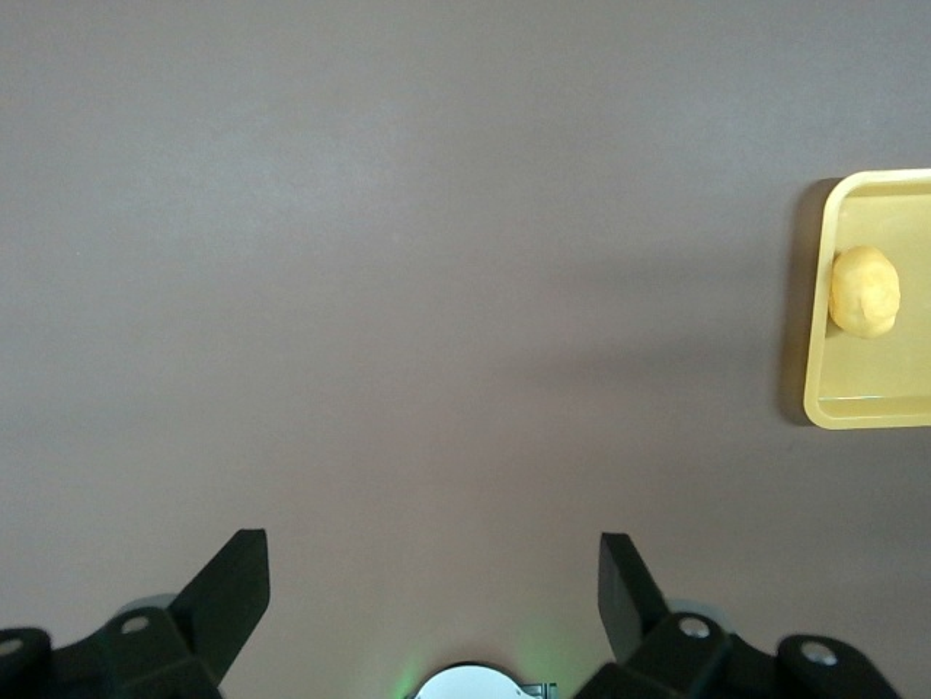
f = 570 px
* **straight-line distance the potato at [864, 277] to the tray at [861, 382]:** 13cm
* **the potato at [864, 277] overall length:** 9cm
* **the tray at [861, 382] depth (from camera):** 60cm
